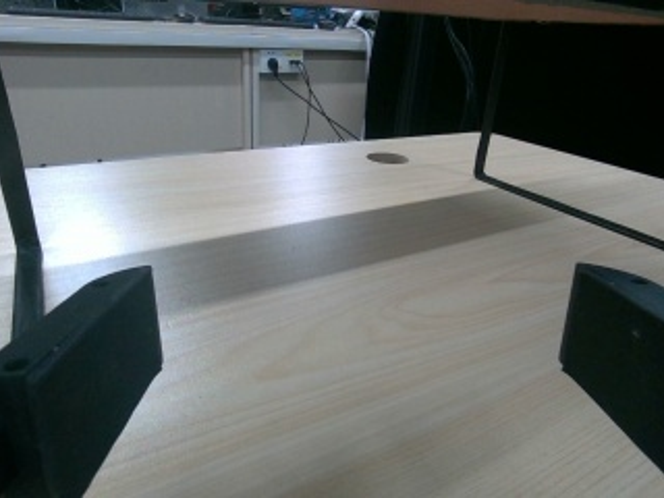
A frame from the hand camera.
When you look at this picture and think about how far things are from the camera, which would you say is nearer, point column 509, row 289 or point column 530, row 243?
=> point column 509, row 289
Give the depth of point column 609, row 200 relative to the camera. Give it in centimetres. A rough figure will do. Digits only.
=> 55
For this image, is the camera closer to point column 318, row 140 or not, when compared with point column 119, row 463? Write 1 for yes and 0 for no.
=> 0
What's the front-to-back distance from point column 613, row 362 to point column 455, row 467, relative to the camera? Give it in centimetres. A rough figure will do. Digits only.
=> 11
Measure point column 455, row 467 to point column 119, row 463, straight line. Give it in centimetres. A rough figure will do. Digits only.
=> 14
Find the distance between point column 509, row 289 and point column 318, row 140. Give it in centimetres. A rough figure will do. Digits only.
=> 132
How far apart, point to point, are point column 613, row 362 and point column 530, row 243? Give it in centimetres. A rough figure will do. Digits only.
=> 35
